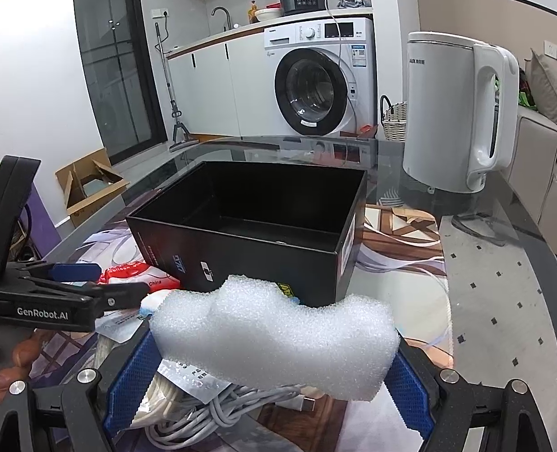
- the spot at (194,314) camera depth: 9.3 cm
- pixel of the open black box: (255,241)
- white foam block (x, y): (277,340)
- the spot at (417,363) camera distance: 7.5 cm
